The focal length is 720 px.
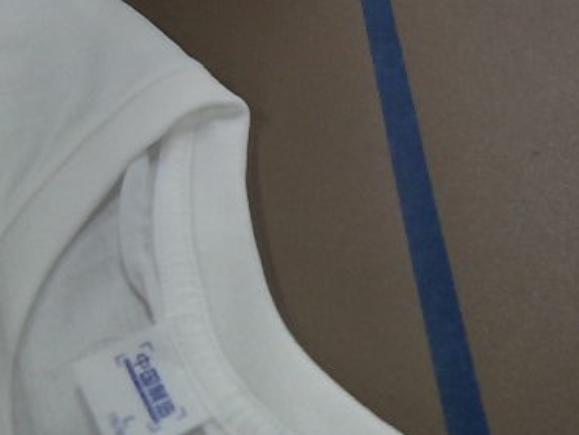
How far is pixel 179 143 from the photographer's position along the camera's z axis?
0.233 metres

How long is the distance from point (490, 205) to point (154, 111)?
4.42 inches

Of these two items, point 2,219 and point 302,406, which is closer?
point 302,406

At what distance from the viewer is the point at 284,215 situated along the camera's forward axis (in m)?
0.213

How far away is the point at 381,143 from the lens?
21.8 cm

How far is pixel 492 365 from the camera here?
0.179 m

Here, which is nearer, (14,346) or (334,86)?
(14,346)

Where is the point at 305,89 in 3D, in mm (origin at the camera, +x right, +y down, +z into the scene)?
(5, -41, 234)

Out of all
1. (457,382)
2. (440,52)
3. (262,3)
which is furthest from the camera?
(262,3)

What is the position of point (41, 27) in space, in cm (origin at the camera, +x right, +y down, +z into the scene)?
(-8.9, -6.9, 27.2)

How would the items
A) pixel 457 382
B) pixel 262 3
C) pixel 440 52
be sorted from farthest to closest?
pixel 262 3, pixel 440 52, pixel 457 382

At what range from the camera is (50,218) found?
0.228 metres

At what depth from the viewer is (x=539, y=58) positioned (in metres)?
0.221

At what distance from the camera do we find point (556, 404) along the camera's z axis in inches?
6.74

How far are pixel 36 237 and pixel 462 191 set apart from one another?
12.7 cm

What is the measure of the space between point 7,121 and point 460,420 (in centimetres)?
17.5

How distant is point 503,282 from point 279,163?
77 millimetres

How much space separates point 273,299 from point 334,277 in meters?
0.018

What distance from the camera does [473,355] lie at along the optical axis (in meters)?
0.181

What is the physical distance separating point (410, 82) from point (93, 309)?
117 mm

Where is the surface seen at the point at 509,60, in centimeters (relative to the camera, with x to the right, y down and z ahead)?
(7.0, -5.0, 22.3)

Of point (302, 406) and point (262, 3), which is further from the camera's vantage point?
point (262, 3)

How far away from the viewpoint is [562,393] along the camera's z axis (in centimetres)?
17.2
